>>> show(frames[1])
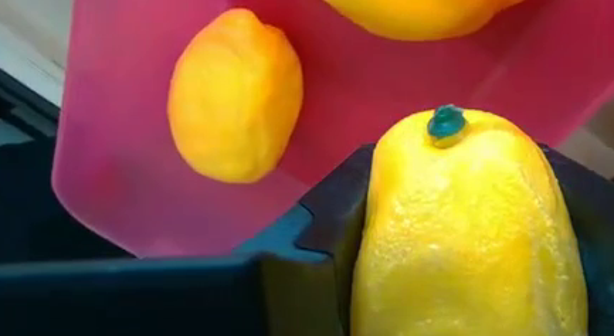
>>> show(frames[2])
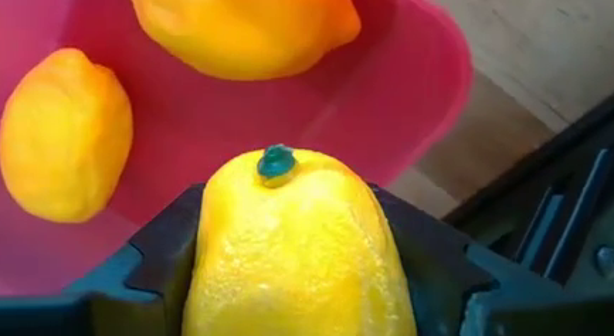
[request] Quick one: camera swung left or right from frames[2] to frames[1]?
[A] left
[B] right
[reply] A
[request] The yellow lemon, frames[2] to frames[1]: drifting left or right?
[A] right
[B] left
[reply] A
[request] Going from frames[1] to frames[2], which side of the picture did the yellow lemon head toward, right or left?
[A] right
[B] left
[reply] B
